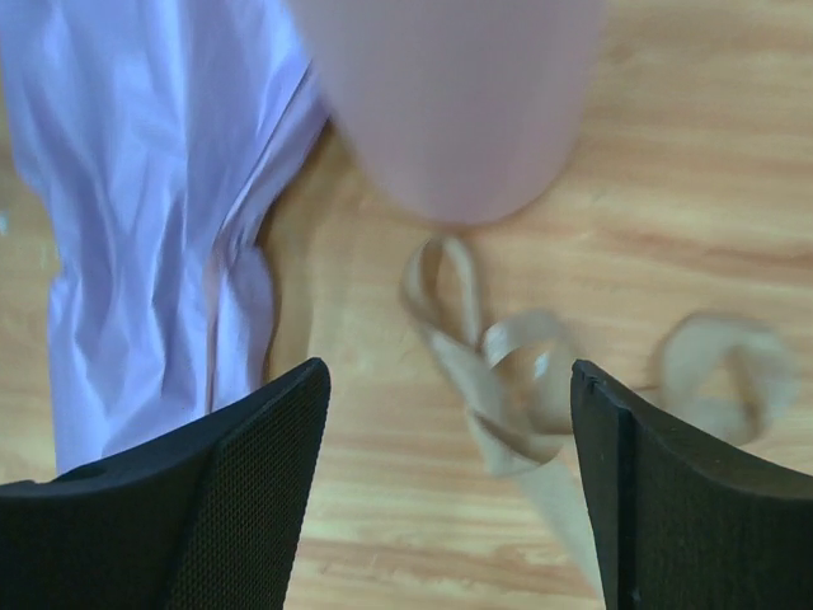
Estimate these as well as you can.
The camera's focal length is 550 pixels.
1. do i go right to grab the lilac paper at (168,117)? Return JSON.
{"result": false}
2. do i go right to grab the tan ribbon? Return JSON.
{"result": true}
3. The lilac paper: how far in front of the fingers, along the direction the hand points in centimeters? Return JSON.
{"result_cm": 15.5}
